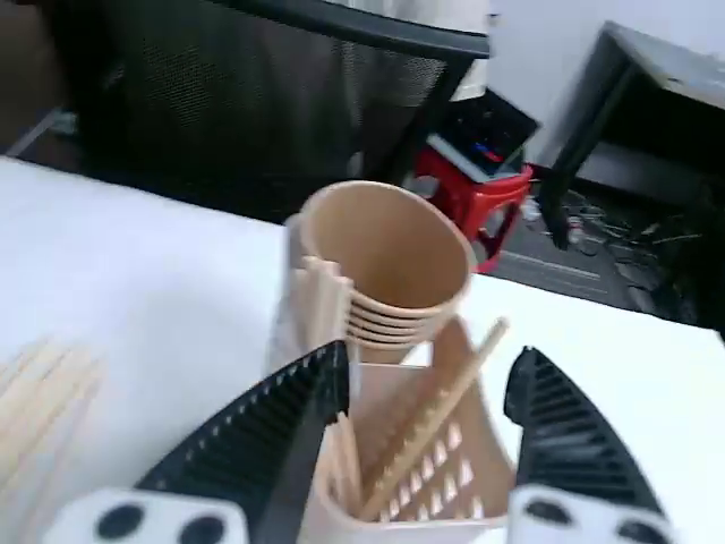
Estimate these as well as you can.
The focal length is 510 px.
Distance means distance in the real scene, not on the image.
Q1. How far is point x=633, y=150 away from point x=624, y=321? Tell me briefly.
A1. Between point x=633, y=150 and point x=624, y=321, the distance is 69.5 in.

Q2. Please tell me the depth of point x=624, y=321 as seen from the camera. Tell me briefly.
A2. Point x=624, y=321 sits 19.7 in from the camera.

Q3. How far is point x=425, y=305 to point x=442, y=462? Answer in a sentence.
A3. Measured in 3D, the distance from point x=425, y=305 to point x=442, y=462 is 2.8 in.

